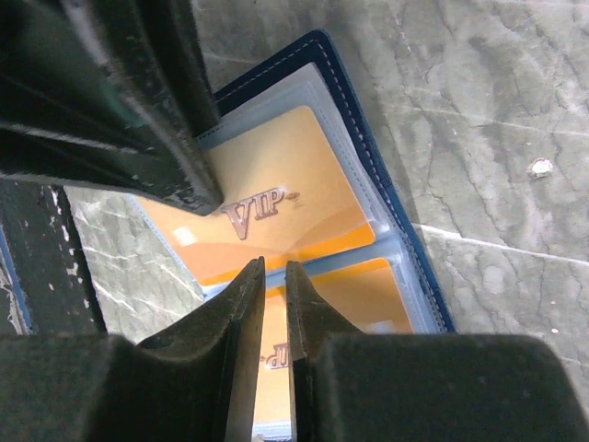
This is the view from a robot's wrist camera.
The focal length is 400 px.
Please estimate the fingertips' distance from the tan-orange credit card at pixel (x=288, y=218). Answer: ~0.020 metres
